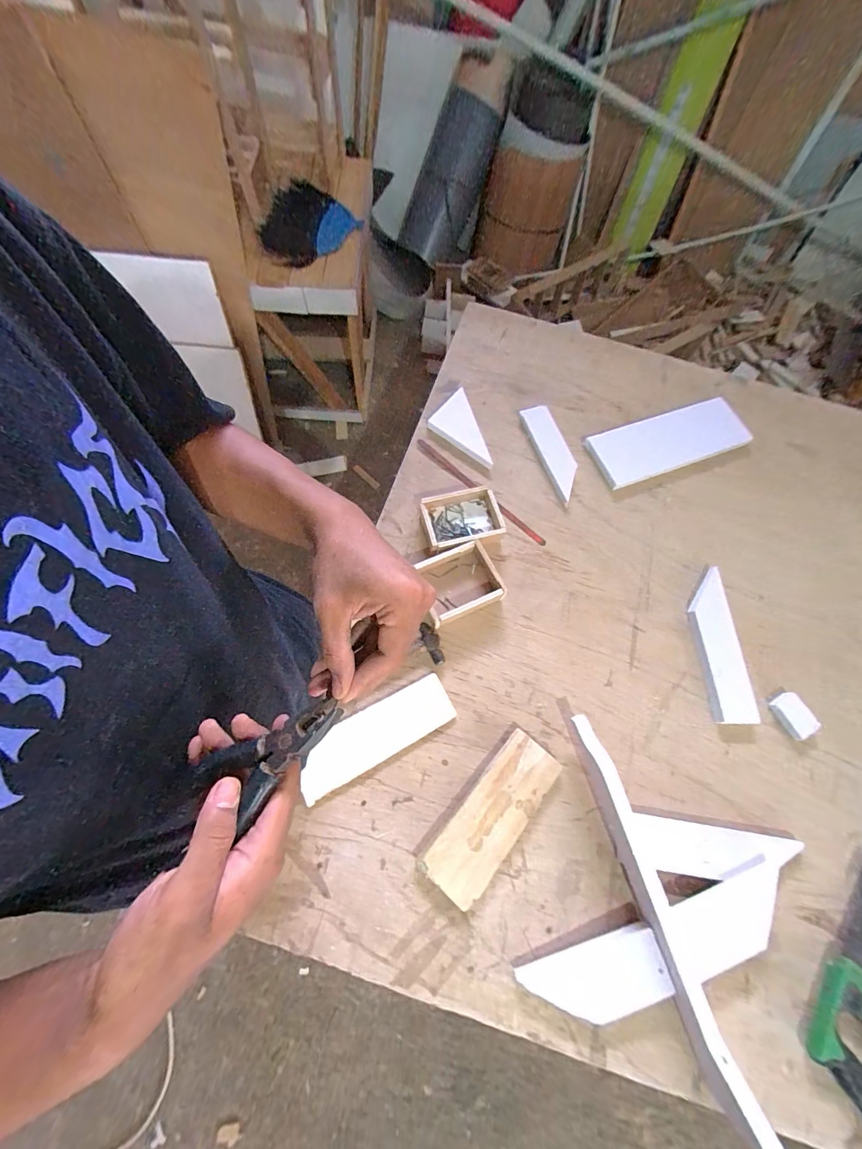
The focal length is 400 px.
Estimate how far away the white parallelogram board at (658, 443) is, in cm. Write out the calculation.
Endpoints: (596, 465), (739, 417)
Actual span: about 30.1 cm
Span in pixels = sqrt((739 - 596)^2 + (465 - 417)^2) = 151 px
Depth = focal length * actual span / span in pixels = 400 * 30.1 / 151 = 79.7 cm
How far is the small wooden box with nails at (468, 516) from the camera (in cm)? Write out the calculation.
Endpoints: (423, 527), (500, 511)
Actual span: about 13.9 cm
Span in pixels = sqrt((500 - 423)^2 + (527 - 511)^2) = 79 px
Depth = focal length * actual span / span in pixels = 400 * 13.9 / 79 = 70.4 cm
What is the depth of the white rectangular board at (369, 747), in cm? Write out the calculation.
Endpoints: (300, 784), (447, 693)
Actual span: about 25.4 cm
Span in pixels = sqrt((447 - 300)^2 + (784 - 693)^2) = 173 px
Depth = focal length * actual span / span in pixels = 400 * 25.4 / 173 = 58.7 cm
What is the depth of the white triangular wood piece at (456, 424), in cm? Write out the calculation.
Endpoints: (456, 389), (490, 471)
Actual span: about 17.2 cm
Span in pixels = sqrt((490 - 456)^2 + (471 - 389)^2) = 89 px
Depth = focal length * actual span / span in pixels = 400 * 17.2 / 89 = 77.3 cm
